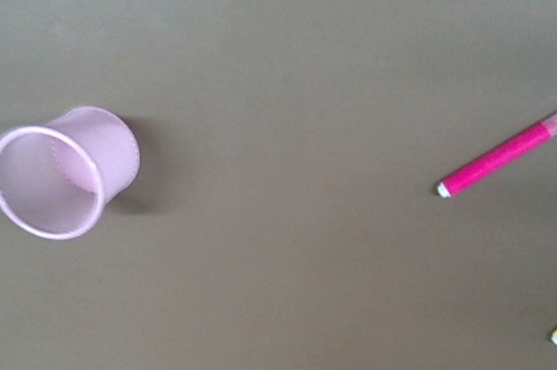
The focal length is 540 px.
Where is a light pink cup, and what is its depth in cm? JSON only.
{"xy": [55, 171], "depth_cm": 48.8}
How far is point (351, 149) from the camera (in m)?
0.468
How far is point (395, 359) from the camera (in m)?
0.564
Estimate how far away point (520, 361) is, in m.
0.550
